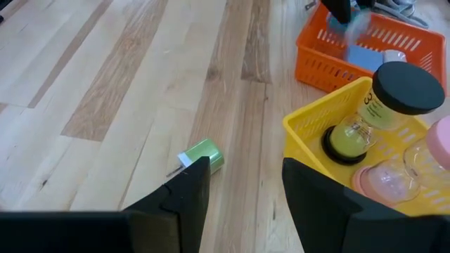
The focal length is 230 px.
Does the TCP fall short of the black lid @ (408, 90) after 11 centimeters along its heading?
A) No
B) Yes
A

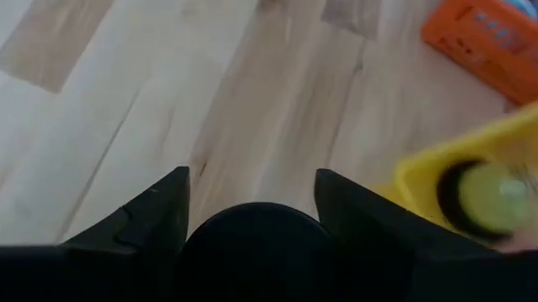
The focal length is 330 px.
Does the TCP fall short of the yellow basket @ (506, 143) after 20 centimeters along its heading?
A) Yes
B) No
B

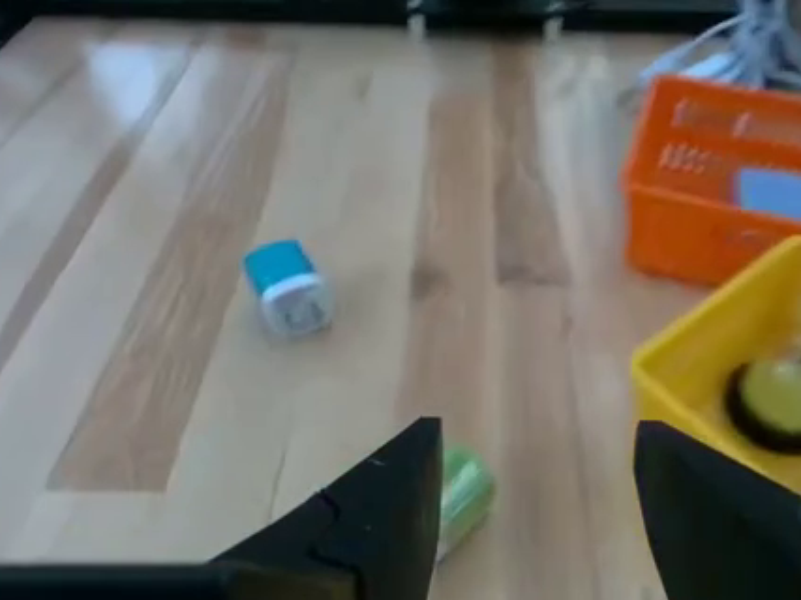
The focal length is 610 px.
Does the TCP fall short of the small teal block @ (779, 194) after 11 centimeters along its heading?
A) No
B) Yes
B

